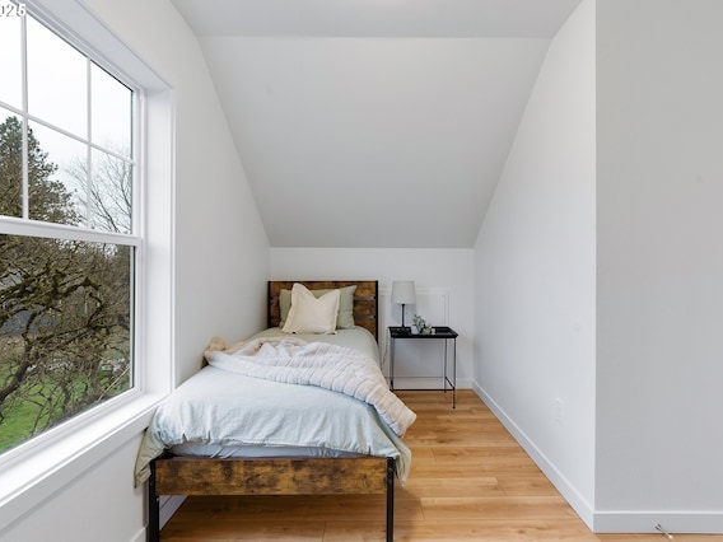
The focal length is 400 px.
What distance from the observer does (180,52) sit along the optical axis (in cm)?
204

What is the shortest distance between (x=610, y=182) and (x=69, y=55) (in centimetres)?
225

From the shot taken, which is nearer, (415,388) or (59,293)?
(59,293)

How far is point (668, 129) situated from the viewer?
1.74 m

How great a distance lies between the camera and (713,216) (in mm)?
1740

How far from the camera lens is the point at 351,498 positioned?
2048 mm

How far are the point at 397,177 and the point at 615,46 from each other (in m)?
1.64

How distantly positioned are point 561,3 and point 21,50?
2256 mm

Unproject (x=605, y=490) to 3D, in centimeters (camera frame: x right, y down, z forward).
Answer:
(110, 99, 175)

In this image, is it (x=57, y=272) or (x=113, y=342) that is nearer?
(x=57, y=272)

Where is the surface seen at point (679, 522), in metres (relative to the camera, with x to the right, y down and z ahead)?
(1.43, 1.13, 1.74)

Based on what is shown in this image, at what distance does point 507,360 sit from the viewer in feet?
9.56

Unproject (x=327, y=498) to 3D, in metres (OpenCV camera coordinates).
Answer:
(-0.17, 1.17, 2.04)

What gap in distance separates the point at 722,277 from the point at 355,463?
1.83 meters

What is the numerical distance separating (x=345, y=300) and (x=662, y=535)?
2.49m

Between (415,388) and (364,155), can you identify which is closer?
(364,155)

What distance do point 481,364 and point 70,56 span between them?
342 centimetres

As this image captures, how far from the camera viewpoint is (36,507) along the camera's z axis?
1.17 m

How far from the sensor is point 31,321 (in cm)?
132

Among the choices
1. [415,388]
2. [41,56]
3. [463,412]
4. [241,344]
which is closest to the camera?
[41,56]

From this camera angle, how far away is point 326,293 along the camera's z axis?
3.49m

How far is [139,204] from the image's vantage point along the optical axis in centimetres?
190

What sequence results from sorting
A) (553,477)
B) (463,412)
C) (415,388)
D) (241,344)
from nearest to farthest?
(553,477) < (241,344) < (463,412) < (415,388)
